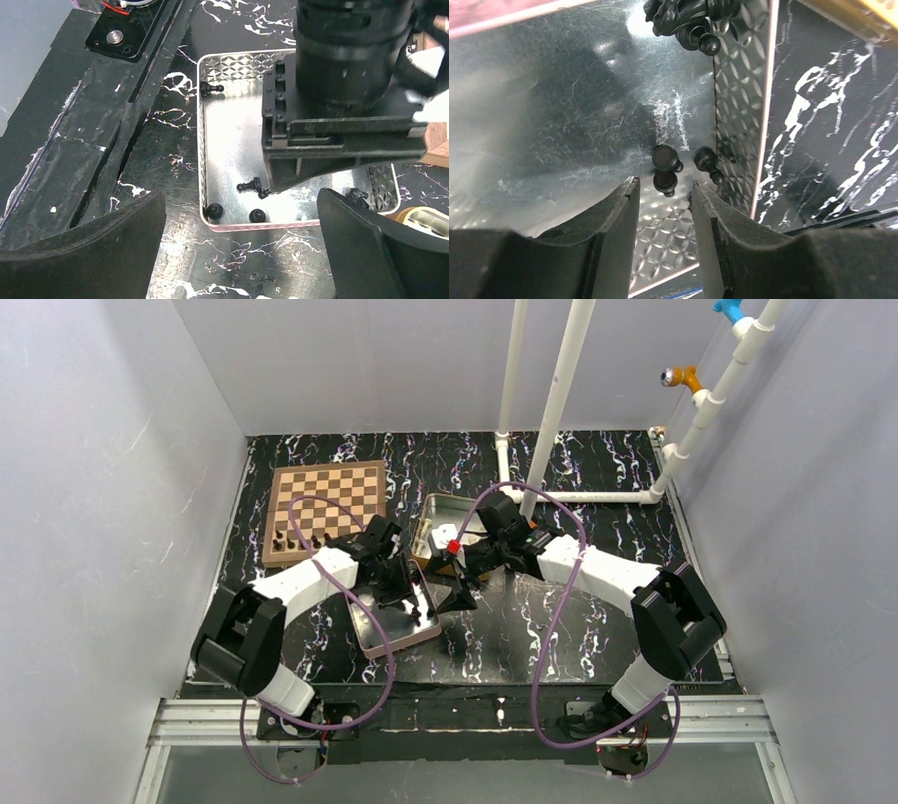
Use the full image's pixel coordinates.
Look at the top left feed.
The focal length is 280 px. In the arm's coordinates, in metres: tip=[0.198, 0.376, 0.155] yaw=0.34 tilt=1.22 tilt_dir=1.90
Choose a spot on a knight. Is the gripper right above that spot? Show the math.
Knight: at (358, 194)
Spot straight below the gripper: (238, 224)
Gap right in the picture ≈ 0.115 m
Gap up in the picture ≈ 0.025 m
Picture right, in the arm's axes = (cos(yaw), sin(yaw)) = (cos(0.34), sin(0.34)) = (0.943, 0.333)
Picture up, in the arm's axes = (-sin(yaw), cos(yaw)) = (-0.333, 0.943)
Move = gap right × picture right + gap up × picture up = 0.115 × (0.943, 0.333) + 0.025 × (-0.333, 0.943) = (0.100, 0.062) m
New position = tip + move = (0.198, 0.376) + (0.100, 0.062) = (0.298, 0.438) m
Distance to move = √(0.100² + 0.062²) = 0.118 m
Lined up (within 0.02 m)? 0.118 ≥ 0.02, so no
